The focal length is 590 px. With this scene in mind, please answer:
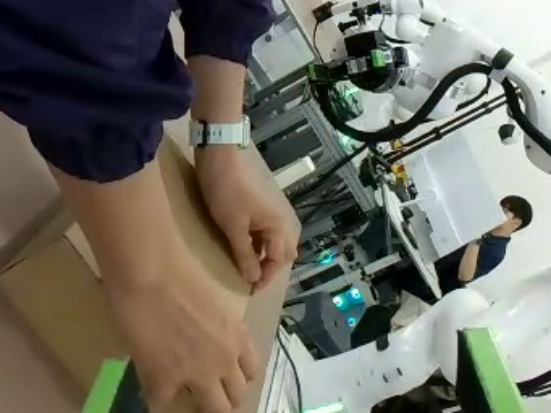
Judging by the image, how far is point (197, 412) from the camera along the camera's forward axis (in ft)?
1.41

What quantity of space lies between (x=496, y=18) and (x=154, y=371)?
409.9 centimetres

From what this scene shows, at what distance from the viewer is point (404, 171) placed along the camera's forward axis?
116.17 inches

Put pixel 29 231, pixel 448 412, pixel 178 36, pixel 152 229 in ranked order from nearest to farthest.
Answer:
pixel 152 229 → pixel 29 231 → pixel 178 36 → pixel 448 412

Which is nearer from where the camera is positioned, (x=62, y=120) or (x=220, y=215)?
(x=62, y=120)

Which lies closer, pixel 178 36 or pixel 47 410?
pixel 47 410

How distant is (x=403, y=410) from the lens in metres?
2.96

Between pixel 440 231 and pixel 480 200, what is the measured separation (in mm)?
236

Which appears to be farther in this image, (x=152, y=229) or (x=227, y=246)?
(x=227, y=246)

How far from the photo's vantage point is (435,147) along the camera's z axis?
284.4 centimetres

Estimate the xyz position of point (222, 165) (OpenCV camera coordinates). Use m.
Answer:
(-0.055, -0.042, 0.596)

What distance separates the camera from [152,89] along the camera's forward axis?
0.971 ft

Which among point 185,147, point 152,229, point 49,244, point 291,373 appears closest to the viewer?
point 152,229

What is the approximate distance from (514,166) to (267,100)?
6.687 feet

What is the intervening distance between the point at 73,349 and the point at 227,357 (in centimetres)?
12.3

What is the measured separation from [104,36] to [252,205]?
1.166 ft

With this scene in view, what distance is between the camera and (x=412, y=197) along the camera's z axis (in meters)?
2.84

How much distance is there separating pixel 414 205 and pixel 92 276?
8.170ft

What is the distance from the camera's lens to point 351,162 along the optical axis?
267.8 cm

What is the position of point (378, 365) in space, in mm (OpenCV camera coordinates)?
(184, 285, 1011)

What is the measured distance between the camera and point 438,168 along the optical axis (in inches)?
109.15

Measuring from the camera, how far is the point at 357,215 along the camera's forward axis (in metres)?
2.93

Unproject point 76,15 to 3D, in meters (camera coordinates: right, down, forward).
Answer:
(-0.095, -0.090, 0.257)
